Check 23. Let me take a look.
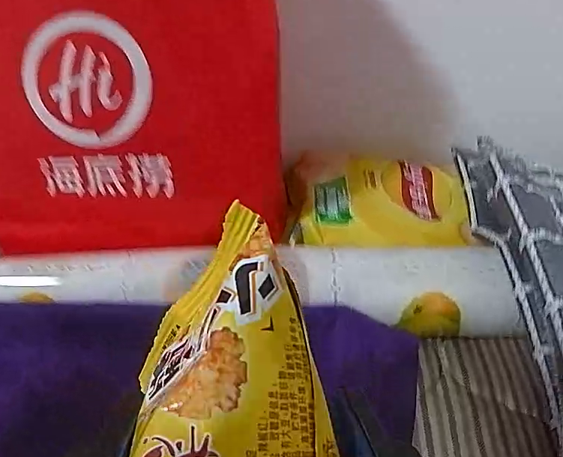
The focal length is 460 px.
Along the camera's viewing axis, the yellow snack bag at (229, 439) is eight centimetres out.
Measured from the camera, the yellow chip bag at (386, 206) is thirty-three centimetres away.
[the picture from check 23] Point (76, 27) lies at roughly twenty-two centimetres from the camera.
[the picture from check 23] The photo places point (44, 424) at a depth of twenty-two centimetres.
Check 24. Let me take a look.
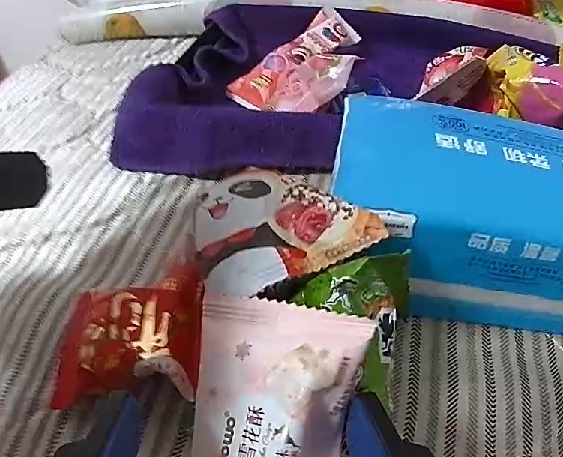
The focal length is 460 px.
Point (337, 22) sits thirty-four centimetres from the camera.
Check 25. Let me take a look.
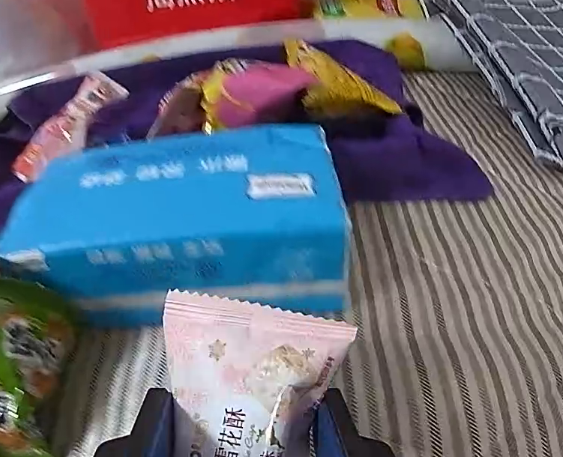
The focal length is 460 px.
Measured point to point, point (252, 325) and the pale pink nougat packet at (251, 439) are three centimetres apart.
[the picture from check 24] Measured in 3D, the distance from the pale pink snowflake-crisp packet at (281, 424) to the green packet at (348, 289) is four centimetres.
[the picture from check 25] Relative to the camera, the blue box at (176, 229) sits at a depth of eighteen centimetres.
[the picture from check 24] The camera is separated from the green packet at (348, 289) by thirteen centimetres.
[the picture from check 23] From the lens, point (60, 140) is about twenty-seven centimetres away.
